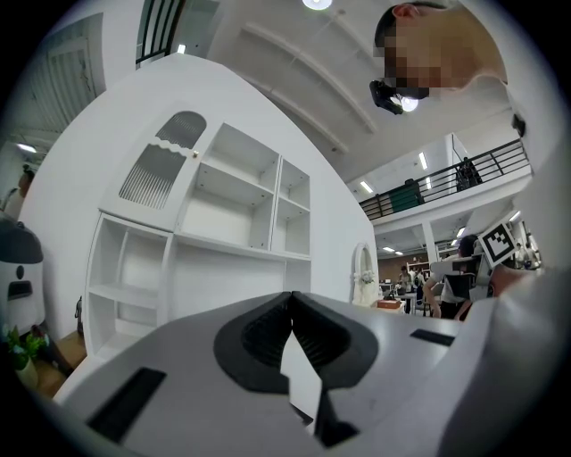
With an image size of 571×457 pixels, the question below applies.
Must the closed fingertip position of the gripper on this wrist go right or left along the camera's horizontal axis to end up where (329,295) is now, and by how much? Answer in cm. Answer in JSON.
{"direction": "right", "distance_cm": 35.9}

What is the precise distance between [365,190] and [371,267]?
4.75 meters

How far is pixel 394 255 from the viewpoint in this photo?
6020 millimetres

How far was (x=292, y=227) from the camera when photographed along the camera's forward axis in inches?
38.29

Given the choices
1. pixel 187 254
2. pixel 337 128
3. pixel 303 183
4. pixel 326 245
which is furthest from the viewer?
pixel 337 128

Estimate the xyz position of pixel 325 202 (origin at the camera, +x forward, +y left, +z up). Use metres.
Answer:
(1.420, -0.390, 0.268)

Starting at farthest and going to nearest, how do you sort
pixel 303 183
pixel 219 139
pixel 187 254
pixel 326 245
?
pixel 326 245 > pixel 303 183 > pixel 219 139 > pixel 187 254

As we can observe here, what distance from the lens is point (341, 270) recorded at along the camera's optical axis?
1.31 meters

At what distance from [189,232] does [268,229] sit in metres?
0.42

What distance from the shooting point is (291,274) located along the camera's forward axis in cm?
87.6

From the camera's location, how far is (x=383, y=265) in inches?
252.38

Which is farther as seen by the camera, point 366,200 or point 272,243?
point 366,200

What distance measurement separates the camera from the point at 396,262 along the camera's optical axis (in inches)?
233.42

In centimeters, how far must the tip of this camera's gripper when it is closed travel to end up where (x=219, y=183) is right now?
69.2

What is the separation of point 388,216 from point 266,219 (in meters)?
4.03

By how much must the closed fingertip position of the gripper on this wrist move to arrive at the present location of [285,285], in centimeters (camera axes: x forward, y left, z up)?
(78.3, 3.7, -35.3)

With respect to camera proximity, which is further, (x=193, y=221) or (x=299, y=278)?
(x=299, y=278)

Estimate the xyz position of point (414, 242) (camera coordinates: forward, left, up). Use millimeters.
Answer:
(4508, -5337, -663)

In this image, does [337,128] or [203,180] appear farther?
[337,128]

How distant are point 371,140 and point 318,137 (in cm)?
196.2

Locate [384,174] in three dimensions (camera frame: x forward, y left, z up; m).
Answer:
(4.425, -3.738, 2.048)

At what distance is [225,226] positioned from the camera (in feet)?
2.43

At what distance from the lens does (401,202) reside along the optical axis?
129.54 inches

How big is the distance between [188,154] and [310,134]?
4.92m

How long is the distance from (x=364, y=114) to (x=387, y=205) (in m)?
3.20

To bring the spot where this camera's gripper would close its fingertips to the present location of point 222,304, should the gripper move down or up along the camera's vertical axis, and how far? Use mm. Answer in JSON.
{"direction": "down", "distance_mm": 379}

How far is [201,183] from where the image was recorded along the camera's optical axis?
0.62 metres
